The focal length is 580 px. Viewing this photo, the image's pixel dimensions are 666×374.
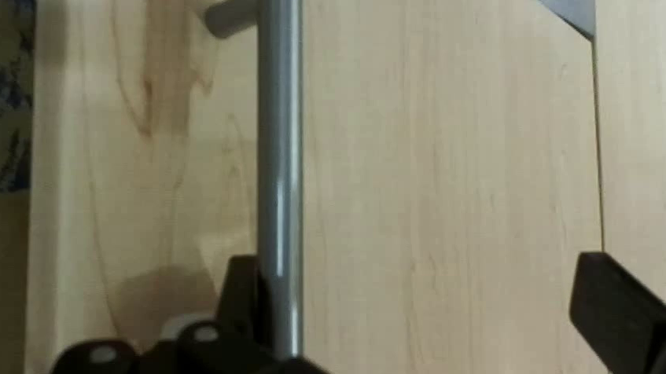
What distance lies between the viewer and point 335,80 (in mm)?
243

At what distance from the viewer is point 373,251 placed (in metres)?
0.247

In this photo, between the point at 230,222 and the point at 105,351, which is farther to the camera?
the point at 230,222

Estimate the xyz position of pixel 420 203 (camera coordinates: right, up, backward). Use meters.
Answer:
(0.041, -0.008, -0.272)

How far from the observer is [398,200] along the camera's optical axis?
26.2 centimetres

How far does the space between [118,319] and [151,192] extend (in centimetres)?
3.9

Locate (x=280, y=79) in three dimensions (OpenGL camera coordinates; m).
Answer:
(-0.013, 0.027, -0.147)

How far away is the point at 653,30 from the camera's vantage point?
20.27 inches

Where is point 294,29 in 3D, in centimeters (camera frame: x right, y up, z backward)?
(-1.0, 4.0, -15.1)

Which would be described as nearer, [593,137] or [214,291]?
[214,291]

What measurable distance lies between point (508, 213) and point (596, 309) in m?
0.179

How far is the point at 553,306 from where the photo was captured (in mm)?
353

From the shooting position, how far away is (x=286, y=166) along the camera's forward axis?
5.64 inches

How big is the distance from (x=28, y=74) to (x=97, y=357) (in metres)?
0.119

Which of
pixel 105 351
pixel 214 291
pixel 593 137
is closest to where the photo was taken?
pixel 105 351

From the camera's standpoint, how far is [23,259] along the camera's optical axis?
0.581 ft

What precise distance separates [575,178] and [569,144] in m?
0.023

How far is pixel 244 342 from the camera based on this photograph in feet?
0.359

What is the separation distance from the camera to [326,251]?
0.229 meters

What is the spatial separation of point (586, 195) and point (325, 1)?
0.247m

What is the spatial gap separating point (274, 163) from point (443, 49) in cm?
18.2

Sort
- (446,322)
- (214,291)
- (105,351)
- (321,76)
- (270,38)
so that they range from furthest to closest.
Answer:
(446,322) → (321,76) → (214,291) → (270,38) → (105,351)

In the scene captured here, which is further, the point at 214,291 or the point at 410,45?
the point at 410,45
